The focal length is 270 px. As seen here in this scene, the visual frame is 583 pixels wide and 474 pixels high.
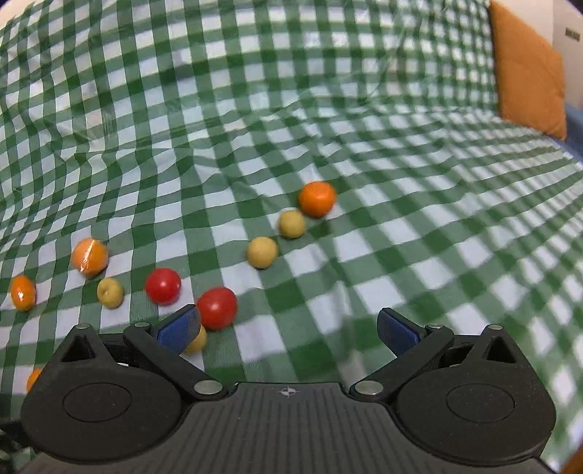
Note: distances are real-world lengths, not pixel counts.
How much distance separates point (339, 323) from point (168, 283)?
0.134 m

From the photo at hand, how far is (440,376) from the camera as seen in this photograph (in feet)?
0.183

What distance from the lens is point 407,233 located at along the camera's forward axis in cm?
25.5

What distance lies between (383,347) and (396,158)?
0.938 feet

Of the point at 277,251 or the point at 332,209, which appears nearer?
the point at 277,251

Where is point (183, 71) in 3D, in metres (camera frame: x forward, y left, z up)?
(0.380, 0.184, 0.300)

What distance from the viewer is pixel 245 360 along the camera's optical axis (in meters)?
0.174

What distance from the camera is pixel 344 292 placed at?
20.2 centimetres

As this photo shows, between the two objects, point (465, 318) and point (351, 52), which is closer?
point (465, 318)

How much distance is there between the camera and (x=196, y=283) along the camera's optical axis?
8.73 inches

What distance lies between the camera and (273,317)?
0.199m

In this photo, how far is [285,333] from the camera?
0.189m

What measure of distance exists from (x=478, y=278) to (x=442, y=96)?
53.8 centimetres

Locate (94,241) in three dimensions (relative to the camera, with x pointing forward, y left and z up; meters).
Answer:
(0.224, 0.196, 0.004)

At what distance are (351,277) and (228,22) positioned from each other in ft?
1.525

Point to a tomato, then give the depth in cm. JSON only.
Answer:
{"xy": [217, 308], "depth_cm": 18.3}

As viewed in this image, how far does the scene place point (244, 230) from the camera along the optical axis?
26.4 cm

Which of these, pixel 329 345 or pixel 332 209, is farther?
pixel 332 209
